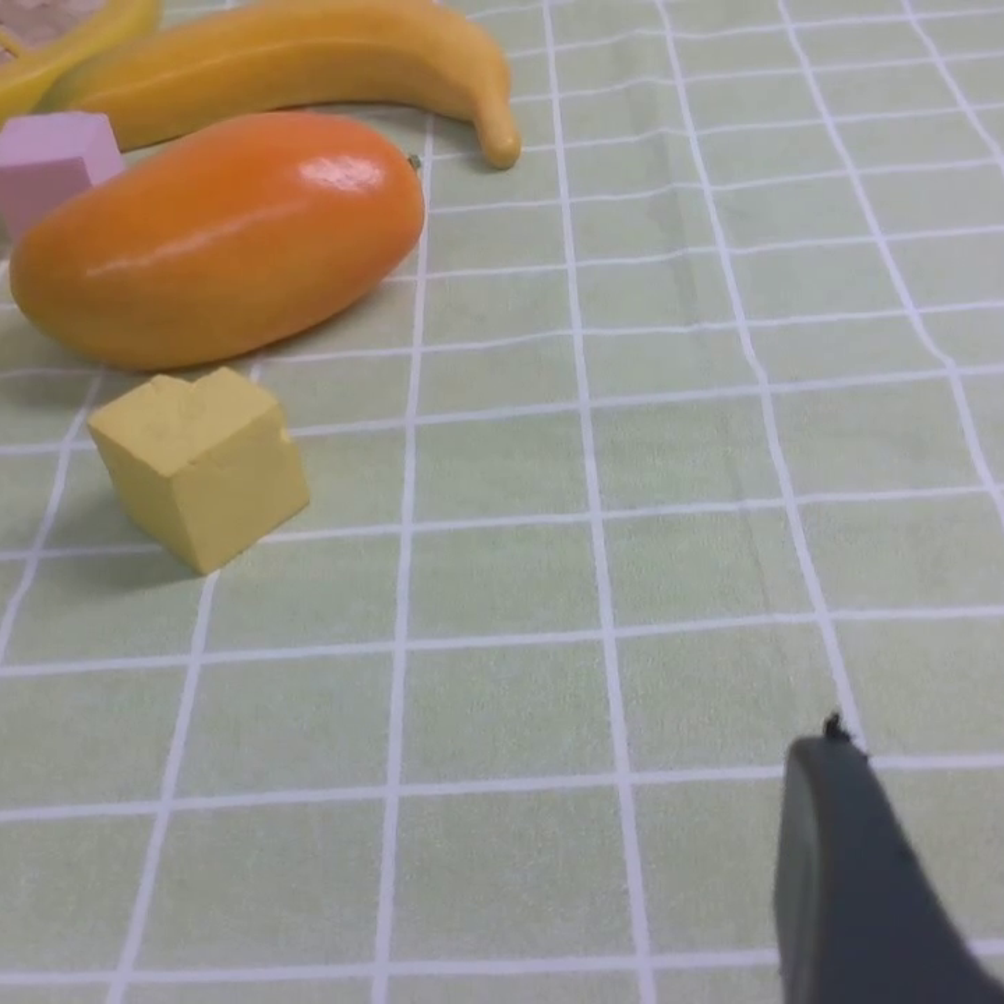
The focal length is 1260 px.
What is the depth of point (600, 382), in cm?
36.1
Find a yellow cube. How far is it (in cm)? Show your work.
Position in the image: (193, 437)
Edge pixels: (155, 376), (251, 543)
Apparent size = √((251 - 155)² + (543 - 376)²) = 193 px
True size ≈ 4.9 cm
Depth = focal length · true size / apparent size = 1260 · 4.9 / 193 = 32.0 cm
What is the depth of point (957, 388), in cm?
34.4
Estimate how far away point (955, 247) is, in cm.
39.2
